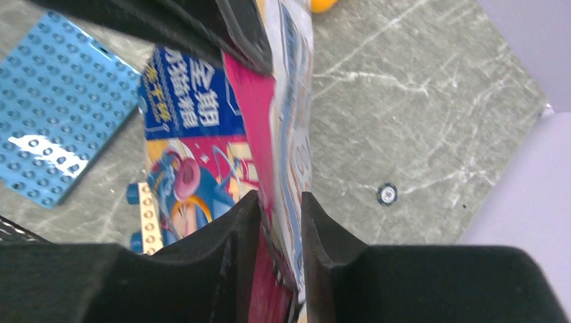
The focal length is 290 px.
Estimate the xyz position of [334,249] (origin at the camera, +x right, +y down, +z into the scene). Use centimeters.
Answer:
(1.1, 2.3, 7.5)

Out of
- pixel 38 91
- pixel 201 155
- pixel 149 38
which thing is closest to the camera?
pixel 149 38

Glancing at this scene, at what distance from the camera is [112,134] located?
0.353m

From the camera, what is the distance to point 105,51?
0.344 metres

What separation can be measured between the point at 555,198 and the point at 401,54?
1.221 feet

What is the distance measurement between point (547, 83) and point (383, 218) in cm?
43.6

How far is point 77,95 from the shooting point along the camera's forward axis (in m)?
0.335

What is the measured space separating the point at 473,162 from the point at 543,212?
0.138m

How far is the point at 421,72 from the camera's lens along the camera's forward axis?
1.634 ft

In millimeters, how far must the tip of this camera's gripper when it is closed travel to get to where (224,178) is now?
48

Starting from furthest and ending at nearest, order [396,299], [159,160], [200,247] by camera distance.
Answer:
[159,160]
[200,247]
[396,299]

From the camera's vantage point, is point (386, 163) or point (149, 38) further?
point (386, 163)

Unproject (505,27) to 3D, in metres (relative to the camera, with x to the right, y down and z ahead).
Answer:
(0.396, -0.244, 0.532)

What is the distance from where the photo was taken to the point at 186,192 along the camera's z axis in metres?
0.212

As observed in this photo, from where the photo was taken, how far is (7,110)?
0.316 metres

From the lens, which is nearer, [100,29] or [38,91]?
[38,91]

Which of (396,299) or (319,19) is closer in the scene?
(396,299)

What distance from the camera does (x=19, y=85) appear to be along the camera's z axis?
317 millimetres

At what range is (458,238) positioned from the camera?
55.5cm

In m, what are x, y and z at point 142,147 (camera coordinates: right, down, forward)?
(-0.193, -0.016, 0.378)

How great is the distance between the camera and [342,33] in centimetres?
44.9

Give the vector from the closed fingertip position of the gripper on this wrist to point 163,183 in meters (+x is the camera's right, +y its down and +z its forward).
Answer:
(-0.097, 0.000, 0.087)

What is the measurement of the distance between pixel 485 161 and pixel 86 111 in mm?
657

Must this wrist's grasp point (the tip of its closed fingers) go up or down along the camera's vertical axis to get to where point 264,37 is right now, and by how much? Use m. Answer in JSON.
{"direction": "up", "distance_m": 0.073}

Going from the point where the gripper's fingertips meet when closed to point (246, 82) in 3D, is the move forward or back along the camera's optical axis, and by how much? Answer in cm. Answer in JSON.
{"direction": "back", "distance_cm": 2.1}

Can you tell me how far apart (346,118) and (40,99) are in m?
0.395

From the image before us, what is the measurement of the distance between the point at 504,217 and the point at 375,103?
350 mm
